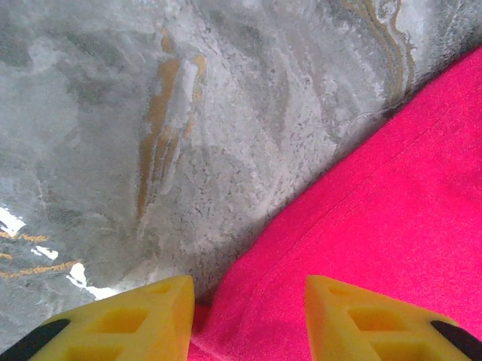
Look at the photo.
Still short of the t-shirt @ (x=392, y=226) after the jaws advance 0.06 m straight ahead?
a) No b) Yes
a
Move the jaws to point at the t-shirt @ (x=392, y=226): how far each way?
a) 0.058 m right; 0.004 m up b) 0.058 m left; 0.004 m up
a
